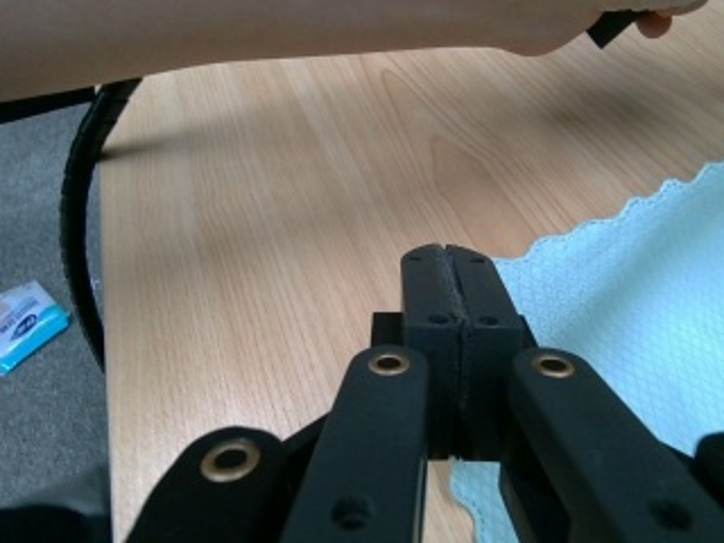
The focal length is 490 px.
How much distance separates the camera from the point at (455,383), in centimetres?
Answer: Maybe 7.9 cm.
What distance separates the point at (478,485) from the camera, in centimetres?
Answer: It's roughly 11.4 cm from the lens.
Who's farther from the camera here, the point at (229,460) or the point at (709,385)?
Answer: The more distant is the point at (709,385).
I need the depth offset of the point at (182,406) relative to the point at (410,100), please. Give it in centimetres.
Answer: Approximately -8.1 cm.
